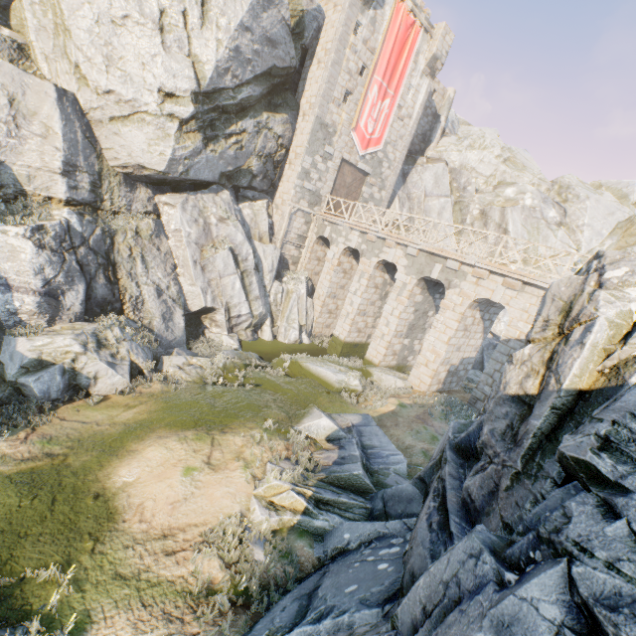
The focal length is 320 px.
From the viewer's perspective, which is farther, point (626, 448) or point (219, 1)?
point (219, 1)

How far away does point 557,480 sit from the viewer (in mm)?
3484

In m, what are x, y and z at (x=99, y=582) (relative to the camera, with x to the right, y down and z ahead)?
(-3.88, 4.71, 5.65)

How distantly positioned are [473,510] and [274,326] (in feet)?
55.1

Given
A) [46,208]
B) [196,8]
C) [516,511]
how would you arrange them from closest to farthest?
1. [516,511]
2. [46,208]
3. [196,8]

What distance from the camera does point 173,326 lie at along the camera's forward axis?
1538 cm

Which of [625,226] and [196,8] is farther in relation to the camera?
[625,226]

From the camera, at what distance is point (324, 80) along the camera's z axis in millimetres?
19203

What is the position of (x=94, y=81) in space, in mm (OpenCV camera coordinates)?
(-9773, -10338, 13930)

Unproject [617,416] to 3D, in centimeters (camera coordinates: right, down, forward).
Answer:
(280, 92, 297)

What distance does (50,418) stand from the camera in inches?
362

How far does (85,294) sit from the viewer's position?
40.5 ft

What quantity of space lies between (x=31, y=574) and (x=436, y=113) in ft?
122

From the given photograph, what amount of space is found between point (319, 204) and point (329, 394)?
1450 cm

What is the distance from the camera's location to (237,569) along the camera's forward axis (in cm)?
628

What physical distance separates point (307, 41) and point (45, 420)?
2322 cm

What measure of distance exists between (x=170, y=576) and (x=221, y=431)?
12.2ft

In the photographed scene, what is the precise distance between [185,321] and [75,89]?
441 inches

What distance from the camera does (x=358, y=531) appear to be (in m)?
7.04

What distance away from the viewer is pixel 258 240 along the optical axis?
2053 centimetres

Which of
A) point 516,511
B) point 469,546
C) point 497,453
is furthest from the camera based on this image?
point 497,453

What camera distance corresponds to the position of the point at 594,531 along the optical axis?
246 centimetres

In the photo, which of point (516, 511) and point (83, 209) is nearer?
point (516, 511)
